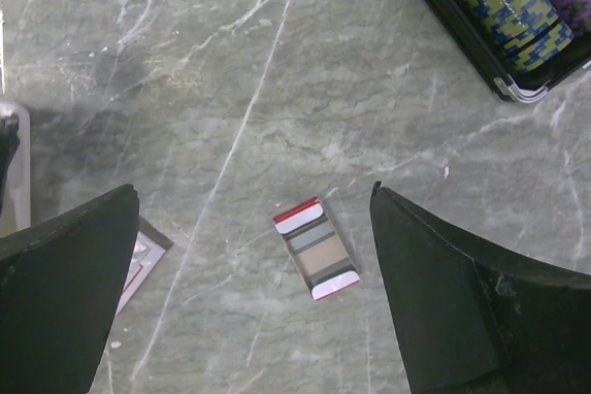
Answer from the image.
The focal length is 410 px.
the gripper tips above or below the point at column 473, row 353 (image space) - Above
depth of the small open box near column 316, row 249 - 306mm
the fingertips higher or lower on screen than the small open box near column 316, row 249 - Higher
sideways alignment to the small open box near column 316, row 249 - Right by 41mm
